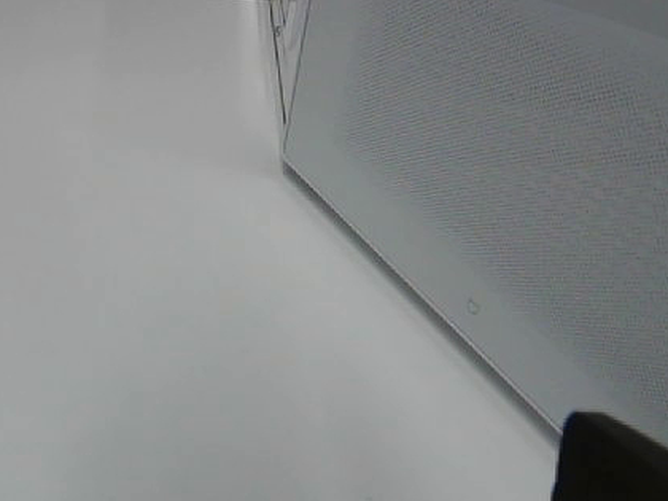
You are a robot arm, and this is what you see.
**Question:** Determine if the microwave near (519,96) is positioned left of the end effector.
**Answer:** No.

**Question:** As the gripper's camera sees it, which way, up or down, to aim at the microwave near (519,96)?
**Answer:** Up.

